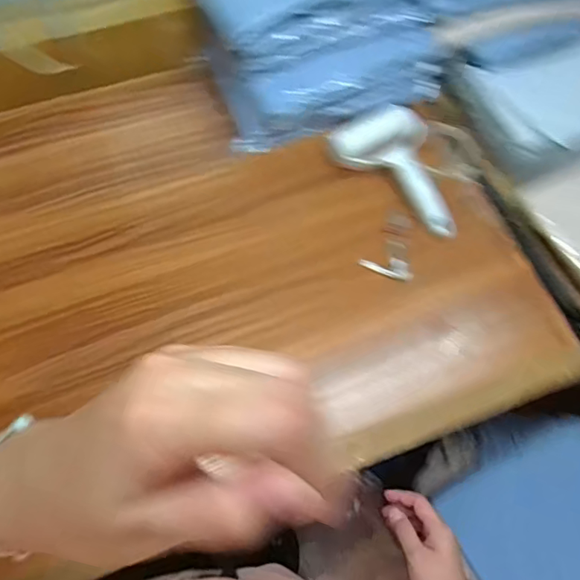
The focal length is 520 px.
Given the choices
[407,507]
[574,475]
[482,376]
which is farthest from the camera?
[574,475]

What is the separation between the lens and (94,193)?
0.69 meters

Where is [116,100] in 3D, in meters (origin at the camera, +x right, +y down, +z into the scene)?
(-0.252, -0.274, 0.753)

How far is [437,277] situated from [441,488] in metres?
0.57

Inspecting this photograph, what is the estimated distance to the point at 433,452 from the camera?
3.501ft

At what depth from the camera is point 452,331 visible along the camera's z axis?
0.63 meters

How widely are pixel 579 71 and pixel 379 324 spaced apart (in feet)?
1.55

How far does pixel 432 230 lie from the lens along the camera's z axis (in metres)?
0.67

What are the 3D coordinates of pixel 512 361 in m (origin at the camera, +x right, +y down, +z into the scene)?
(0.263, 0.086, 0.617)

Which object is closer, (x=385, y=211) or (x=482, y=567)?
(x=385, y=211)

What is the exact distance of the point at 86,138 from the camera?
0.72 meters

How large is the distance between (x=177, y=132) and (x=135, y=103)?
84 mm

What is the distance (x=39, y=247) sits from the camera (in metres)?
0.65

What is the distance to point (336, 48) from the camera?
671mm

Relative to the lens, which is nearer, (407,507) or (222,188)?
(407,507)

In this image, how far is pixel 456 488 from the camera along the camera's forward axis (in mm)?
1029

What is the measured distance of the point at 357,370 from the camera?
60.9cm

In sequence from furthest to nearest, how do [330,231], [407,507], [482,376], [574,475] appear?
[574,475] > [330,231] > [482,376] > [407,507]

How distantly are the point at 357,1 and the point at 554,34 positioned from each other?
1.023 feet

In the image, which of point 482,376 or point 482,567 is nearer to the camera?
point 482,376

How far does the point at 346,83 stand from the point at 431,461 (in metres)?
0.76

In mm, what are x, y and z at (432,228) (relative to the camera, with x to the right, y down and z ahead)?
(182, -78, 672)

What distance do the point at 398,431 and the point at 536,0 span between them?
0.62 metres
